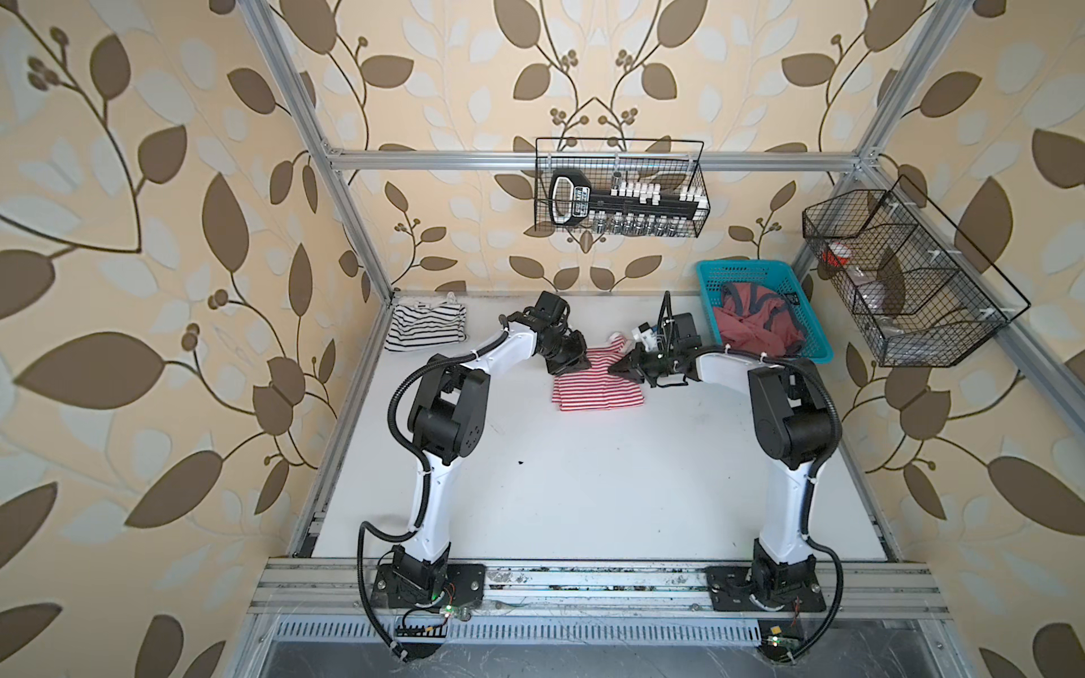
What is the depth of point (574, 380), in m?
0.995
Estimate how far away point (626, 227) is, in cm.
90.0
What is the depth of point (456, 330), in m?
1.104
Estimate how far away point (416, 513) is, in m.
0.625
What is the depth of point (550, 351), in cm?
85.6
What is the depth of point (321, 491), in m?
0.922
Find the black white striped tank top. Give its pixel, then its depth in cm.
(418, 324), 112.2 cm
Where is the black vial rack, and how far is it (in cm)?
(631, 208), 84.9 cm
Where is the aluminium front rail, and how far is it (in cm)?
(282, 587), 76.7 cm
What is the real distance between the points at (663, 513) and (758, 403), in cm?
38.2
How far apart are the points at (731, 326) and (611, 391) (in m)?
0.382
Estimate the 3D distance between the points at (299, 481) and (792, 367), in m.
0.933
